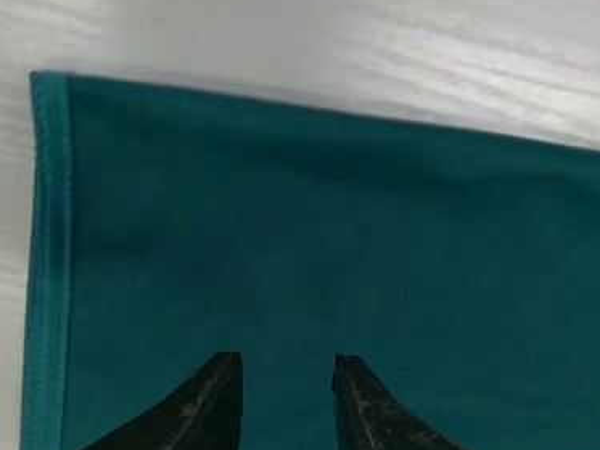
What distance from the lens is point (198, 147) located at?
176mm

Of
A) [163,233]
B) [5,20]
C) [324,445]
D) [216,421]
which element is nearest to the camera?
[216,421]

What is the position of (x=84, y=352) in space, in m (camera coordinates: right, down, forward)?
(-0.065, 0.038, 0.187)

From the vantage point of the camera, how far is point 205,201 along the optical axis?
7.12 inches

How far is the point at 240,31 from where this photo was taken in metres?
0.170

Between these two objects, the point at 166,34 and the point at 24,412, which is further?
the point at 24,412

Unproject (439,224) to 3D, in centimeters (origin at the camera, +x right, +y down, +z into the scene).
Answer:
(4.3, 0.0, 19.5)

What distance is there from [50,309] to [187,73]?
3.06 inches

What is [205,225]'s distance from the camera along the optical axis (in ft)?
0.600

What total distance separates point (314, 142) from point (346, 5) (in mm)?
37

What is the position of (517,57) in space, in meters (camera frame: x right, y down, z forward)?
(0.062, -0.048, 0.185)

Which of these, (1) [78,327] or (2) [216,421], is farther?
(1) [78,327]

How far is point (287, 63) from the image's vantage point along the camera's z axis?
17.5 cm

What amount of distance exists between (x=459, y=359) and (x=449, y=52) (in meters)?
0.099

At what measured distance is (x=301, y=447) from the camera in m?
0.208

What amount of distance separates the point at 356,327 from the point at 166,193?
7.2 centimetres

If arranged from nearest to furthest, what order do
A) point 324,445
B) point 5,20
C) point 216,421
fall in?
point 216,421, point 5,20, point 324,445

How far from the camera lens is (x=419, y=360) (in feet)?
0.681

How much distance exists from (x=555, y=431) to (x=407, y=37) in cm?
15.1

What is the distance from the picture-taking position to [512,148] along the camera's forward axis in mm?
192

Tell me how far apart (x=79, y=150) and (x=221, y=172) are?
3.8cm

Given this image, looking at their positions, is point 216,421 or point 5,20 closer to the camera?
point 216,421

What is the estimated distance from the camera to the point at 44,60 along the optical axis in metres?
0.164
